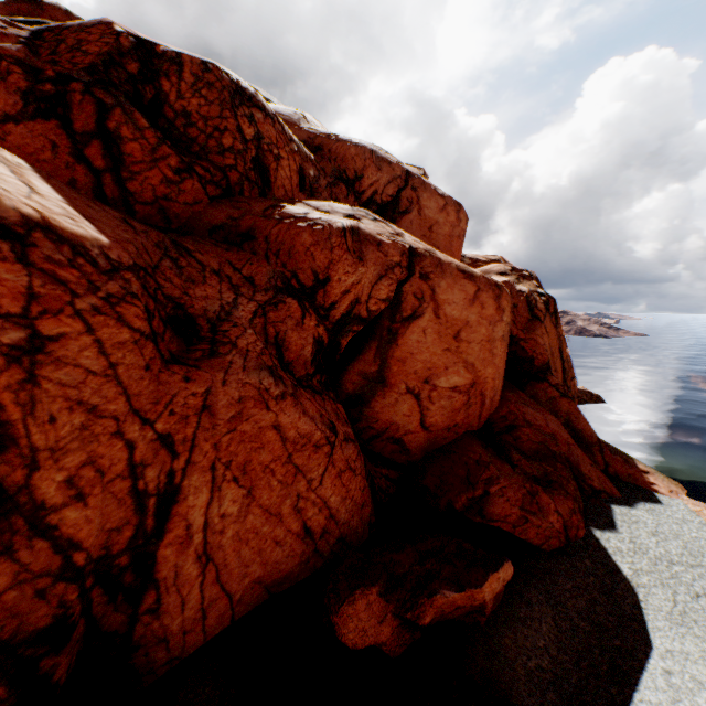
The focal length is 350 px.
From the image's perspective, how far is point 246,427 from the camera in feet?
34.7

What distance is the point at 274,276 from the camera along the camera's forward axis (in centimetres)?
1385

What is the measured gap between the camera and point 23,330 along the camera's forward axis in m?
6.27

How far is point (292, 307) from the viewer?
14.0 meters

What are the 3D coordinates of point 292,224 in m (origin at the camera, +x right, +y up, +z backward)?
(-2.47, 5.29, -14.53)

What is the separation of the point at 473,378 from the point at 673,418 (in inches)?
1353

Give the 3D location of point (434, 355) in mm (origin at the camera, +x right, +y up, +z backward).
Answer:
(4185, -142, -18219)

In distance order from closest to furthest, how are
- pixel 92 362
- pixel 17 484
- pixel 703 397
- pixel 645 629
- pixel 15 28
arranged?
pixel 17 484 < pixel 92 362 < pixel 645 629 < pixel 15 28 < pixel 703 397

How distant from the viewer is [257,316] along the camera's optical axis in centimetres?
1266

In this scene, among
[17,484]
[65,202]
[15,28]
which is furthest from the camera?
[15,28]

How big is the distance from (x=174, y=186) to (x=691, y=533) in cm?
2960

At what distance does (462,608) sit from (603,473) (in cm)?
1753

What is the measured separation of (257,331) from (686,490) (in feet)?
97.4

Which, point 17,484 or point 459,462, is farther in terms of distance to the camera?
point 459,462

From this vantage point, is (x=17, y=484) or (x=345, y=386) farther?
(x=345, y=386)

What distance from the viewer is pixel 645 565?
1470 cm

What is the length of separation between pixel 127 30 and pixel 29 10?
663 inches

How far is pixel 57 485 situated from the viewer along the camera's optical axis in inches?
274

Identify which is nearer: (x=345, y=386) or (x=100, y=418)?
(x=100, y=418)

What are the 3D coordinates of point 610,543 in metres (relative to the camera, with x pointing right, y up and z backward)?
(11.23, -8.30, -15.39)

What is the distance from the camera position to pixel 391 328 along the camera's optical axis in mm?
17469

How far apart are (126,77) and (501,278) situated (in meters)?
24.0

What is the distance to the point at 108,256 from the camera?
8.07 meters
